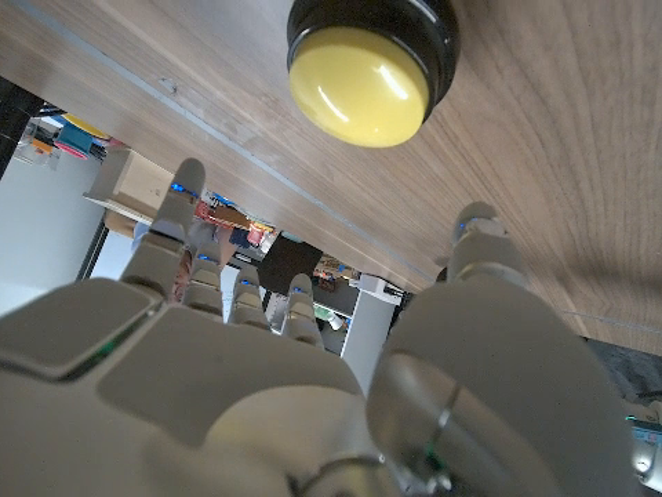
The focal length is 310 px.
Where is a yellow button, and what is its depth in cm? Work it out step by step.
Location: (357, 83)
Edges: (293, 62), (425, 111)
Size in pixels = √((425 − 293)² + (111 − 62)²) = 141 px
Physical size ≈ 6.5 cm
Distance from the camera = focal length × physical size / size in pixels = 310 × 6.5 / 141 = 14.3 cm
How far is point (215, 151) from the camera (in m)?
0.385
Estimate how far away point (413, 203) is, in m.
0.327
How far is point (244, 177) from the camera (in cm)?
44.7
